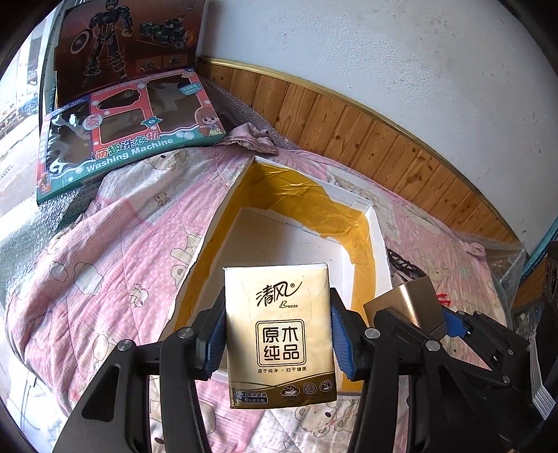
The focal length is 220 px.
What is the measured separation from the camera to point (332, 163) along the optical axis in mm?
652

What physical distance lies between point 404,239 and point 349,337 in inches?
22.14

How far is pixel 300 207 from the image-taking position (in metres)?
0.394

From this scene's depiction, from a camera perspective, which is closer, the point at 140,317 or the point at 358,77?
the point at 140,317

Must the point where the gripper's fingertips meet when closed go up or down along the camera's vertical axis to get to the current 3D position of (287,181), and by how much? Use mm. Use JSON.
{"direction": "up", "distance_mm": 128}

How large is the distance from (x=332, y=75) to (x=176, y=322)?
2.209 feet

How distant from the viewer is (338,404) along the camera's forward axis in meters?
0.226

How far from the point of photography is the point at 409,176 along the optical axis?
2.016ft

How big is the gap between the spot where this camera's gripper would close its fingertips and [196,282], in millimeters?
142

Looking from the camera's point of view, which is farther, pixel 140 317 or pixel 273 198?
pixel 273 198

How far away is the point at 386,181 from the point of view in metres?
0.655

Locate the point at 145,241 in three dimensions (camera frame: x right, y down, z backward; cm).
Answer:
(-22.0, 0.9, -30.7)

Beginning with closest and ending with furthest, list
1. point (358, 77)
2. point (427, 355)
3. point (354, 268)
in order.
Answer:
point (427, 355) → point (354, 268) → point (358, 77)

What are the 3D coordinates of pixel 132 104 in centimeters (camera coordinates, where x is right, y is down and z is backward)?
(-37.1, -33.4, -36.9)

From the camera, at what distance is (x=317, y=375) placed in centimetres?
8.5

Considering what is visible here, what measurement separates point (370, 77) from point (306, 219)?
0.474 metres

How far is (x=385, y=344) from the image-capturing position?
2.70 inches

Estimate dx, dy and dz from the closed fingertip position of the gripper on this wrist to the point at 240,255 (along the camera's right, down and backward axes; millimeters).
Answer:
(-63, -4, -216)

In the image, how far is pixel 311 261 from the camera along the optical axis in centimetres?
38.5

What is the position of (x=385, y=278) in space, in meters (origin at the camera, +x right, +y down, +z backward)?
(0.132, 0.052, -0.239)

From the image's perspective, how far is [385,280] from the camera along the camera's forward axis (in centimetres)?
23.8

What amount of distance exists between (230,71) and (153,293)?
0.661 meters

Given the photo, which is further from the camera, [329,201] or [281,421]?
[329,201]

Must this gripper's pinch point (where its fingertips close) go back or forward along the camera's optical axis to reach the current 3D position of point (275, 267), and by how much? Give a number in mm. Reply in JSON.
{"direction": "back", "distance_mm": 25}

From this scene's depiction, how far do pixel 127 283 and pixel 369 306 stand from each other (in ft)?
1.019

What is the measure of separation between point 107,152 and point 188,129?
0.654ft

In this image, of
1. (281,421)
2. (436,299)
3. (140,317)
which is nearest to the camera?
(436,299)
